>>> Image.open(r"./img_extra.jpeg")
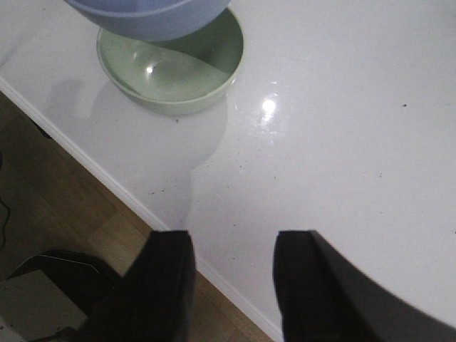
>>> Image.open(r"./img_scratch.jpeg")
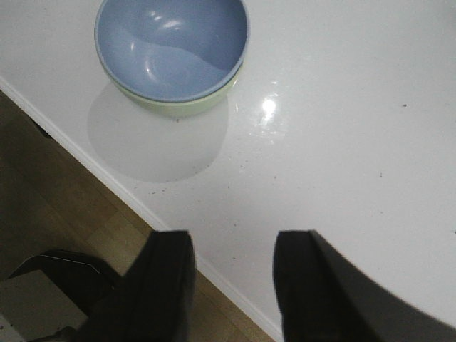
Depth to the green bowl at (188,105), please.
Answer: 30.2 cm
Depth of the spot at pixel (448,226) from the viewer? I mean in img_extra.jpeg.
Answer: 33.3 cm
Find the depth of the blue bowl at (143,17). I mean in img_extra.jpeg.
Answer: 21.3 cm
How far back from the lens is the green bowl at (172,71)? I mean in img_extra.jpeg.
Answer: 36.9 cm
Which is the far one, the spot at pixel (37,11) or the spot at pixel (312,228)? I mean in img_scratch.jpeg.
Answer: The spot at pixel (37,11)
